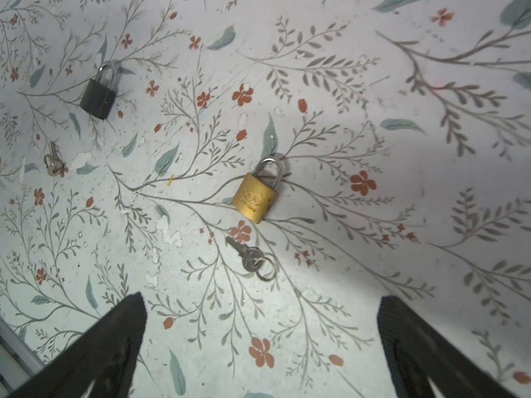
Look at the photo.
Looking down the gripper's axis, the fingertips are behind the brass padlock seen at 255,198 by 0.081 metres.
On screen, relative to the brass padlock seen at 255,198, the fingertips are lower.
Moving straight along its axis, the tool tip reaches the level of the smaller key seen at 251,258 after 0.068 metres.
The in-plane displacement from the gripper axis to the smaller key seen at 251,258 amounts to 0.007 metres to the left and 0.043 metres down.
